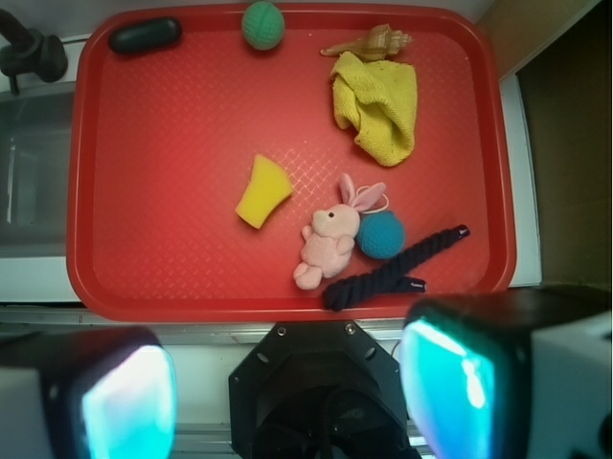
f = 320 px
Counting the green ball located at (263, 25) and the blue ball located at (381, 234), how many lie further left in the image than the blue ball located at (381, 234): none or one?
One
Reading the image from right to left, which do you come to first, the blue ball located at (381, 234) or the dark capsule located at (145, 34)?
The blue ball
If the green ball located at (263, 25) were shoved straight away from the dark capsule located at (145, 34), which way would it slide in the camera's view, right or left?
Right
Which direction, left or right, in the image should the yellow sponge block located at (261, 192) be carried to place it onto the shell?
Right
If this photo were rotated a quarter turn clockwise, would the yellow sponge block located at (261, 192) end up below or above the shell?
Above
